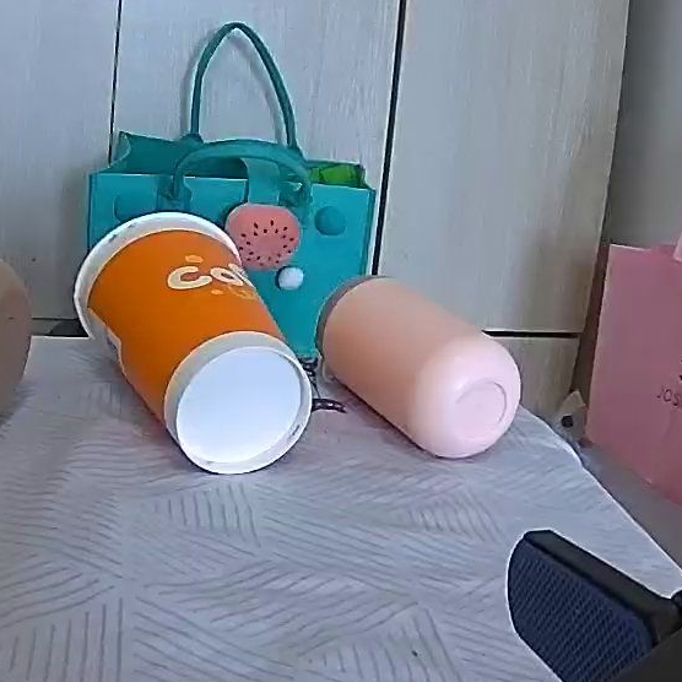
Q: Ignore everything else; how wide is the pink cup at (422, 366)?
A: around 0.057 metres
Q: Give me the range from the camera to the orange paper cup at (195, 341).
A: around 0.363 metres
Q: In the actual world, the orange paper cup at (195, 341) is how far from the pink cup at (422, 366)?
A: around 0.102 metres
